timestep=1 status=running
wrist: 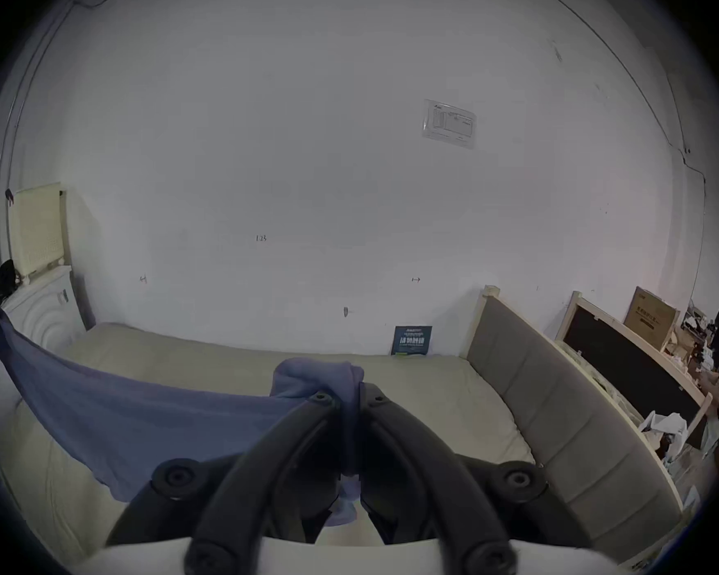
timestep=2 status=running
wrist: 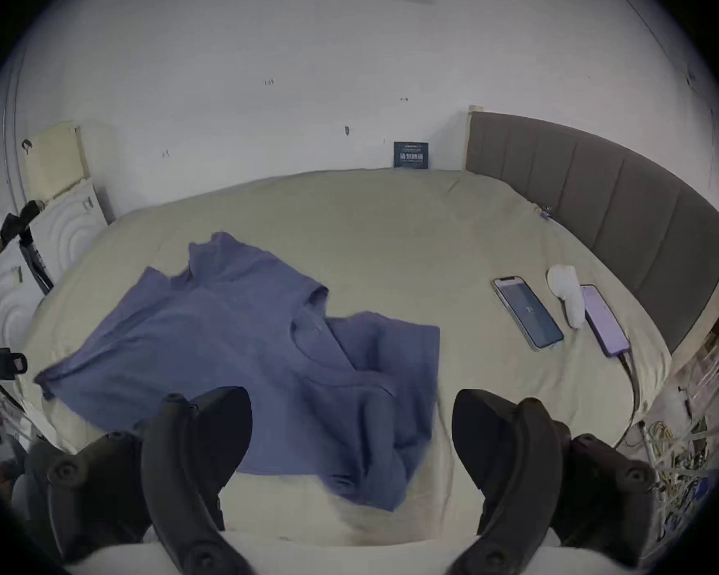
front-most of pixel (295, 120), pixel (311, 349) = pixel (311, 349)
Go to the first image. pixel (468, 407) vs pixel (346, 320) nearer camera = pixel (468, 407)
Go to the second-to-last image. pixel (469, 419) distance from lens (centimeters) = 63.3
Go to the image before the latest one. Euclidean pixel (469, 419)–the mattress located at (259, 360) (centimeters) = 80.8
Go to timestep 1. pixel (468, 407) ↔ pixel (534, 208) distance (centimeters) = 92.5
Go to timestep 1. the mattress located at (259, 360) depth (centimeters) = 85.1
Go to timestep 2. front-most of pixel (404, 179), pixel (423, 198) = pixel (423, 198)
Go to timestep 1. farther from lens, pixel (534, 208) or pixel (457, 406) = pixel (534, 208)
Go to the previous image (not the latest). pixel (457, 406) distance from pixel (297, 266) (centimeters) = 77.2
